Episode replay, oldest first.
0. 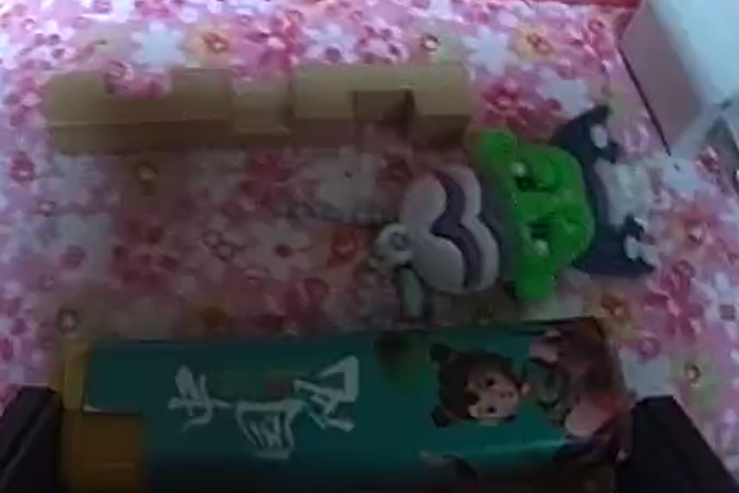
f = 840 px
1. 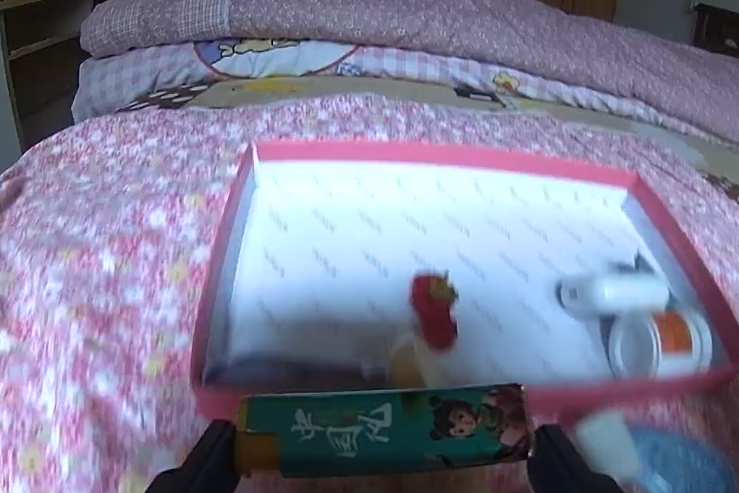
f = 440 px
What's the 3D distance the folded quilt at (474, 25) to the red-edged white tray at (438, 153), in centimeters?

roughly 53.3 cm

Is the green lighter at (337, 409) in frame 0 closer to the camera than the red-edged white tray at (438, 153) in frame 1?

yes

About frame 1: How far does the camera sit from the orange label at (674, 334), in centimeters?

roughly 17.4 cm

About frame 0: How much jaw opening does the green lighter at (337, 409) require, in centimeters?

roughly 2.0 cm

